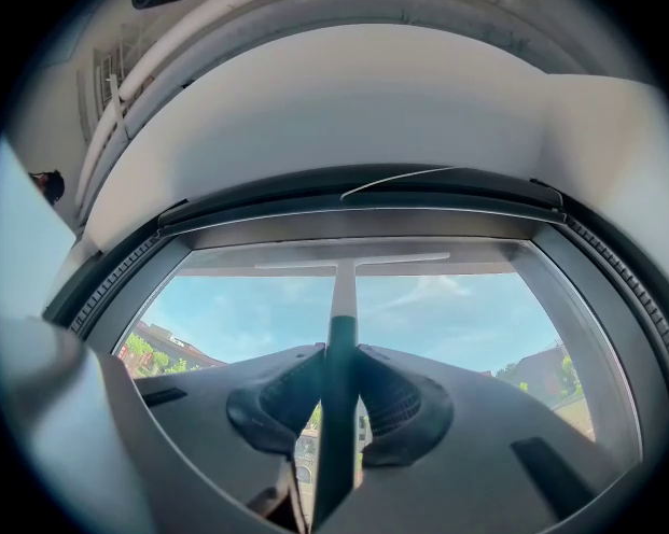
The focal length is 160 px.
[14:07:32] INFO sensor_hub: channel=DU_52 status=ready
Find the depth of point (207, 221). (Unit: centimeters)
About 20.5 centimetres
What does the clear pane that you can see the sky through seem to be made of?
It seems to be made of glass or a clear plastic.
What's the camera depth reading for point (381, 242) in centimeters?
About 26.7 centimetres
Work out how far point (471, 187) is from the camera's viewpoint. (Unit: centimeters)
About 15.6 centimetres
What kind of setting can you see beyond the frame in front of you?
It is an outdoor scene in daylight, with blue sky, some greenery and buildings.
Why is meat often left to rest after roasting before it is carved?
Resting lets the juices settle back through the meat so that less runs out when it is cut.
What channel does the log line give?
The channel is DU_52.
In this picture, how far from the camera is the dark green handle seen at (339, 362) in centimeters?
About 10.2 centimetres
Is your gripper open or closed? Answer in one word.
Closed
